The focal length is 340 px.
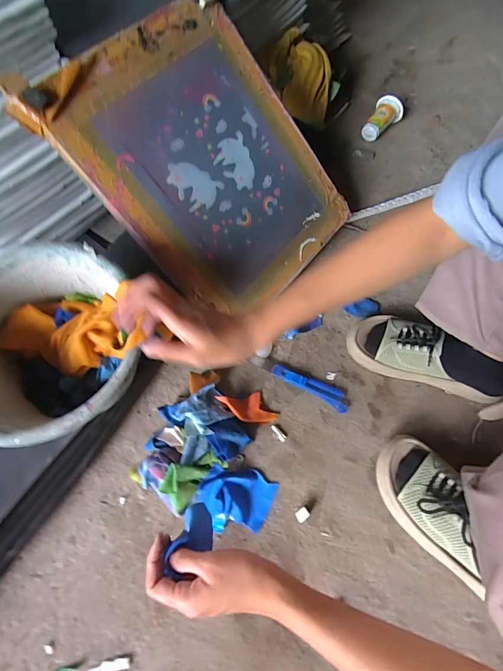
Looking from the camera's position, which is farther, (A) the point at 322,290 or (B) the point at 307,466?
(B) the point at 307,466

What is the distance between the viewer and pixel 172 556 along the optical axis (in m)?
0.333

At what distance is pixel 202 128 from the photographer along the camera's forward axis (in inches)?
21.16

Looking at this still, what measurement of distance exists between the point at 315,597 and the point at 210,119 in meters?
0.632

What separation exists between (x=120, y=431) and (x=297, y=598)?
14.69 inches

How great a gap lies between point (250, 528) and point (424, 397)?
343 millimetres

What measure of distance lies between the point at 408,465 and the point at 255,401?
237 millimetres

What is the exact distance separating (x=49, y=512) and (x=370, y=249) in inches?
22.22

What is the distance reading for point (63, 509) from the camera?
52.3 cm

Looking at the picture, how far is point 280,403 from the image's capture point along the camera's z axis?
58.0 cm

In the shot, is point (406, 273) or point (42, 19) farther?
point (42, 19)

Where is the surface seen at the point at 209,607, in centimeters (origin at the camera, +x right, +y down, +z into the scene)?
(-3.6, 22.5, 30.3)

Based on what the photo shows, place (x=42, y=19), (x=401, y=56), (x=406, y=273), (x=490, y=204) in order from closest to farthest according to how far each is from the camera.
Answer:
(x=490, y=204) → (x=406, y=273) → (x=42, y=19) → (x=401, y=56)

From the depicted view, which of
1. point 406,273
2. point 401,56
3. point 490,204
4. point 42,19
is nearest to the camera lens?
point 490,204

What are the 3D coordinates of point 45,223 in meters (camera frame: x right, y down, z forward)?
(-0.378, -0.207, 0.597)

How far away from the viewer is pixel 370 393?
58.9cm

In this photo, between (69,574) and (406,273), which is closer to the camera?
(406,273)

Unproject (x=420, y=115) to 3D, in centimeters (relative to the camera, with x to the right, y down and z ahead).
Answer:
(45.1, -59.3, 89.7)

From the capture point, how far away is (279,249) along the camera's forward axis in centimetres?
62.5

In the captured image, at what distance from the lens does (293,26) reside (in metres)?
0.771

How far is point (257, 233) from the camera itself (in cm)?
60.0

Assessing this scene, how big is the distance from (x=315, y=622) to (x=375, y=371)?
39.0 centimetres

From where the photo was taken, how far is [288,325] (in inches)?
13.24
